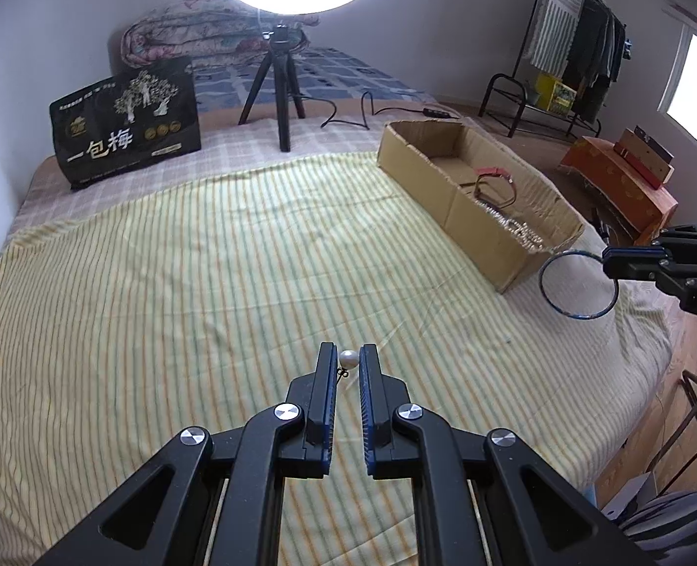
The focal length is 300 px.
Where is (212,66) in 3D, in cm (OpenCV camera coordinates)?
(-49.8, -78.9, 82.1)

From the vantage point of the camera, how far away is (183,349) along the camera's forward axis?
0.20 m

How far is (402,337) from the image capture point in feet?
0.79

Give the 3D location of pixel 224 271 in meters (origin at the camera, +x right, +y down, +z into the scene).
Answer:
(-0.111, -0.010, 0.257)

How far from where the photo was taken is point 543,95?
1556 millimetres

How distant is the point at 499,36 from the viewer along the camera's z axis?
4.699ft

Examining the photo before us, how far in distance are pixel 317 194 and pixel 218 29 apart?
38.25 inches

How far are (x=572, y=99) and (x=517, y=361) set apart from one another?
8.370 ft

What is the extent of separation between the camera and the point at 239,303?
23.9 centimetres

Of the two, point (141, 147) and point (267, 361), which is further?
point (141, 147)

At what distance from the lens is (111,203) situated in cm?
29.2

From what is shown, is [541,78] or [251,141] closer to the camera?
[251,141]

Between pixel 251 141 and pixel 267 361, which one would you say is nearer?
pixel 267 361

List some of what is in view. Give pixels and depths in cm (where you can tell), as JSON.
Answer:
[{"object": "striped sheet", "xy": [196, 283], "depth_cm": 24.3}, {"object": "clothes rack", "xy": [576, 48]}, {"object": "black snack bag", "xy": [128, 121], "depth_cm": 30.1}, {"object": "cardboard box", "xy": [448, 201], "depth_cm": 30.4}, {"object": "white pearl earring", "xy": [347, 358]}, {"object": "bangle", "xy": [578, 283]}]

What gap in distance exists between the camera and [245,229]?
11.50 inches

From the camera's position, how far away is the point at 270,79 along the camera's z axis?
2.422ft

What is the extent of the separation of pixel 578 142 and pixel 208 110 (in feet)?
5.96

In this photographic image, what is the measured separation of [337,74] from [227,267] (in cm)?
89.5
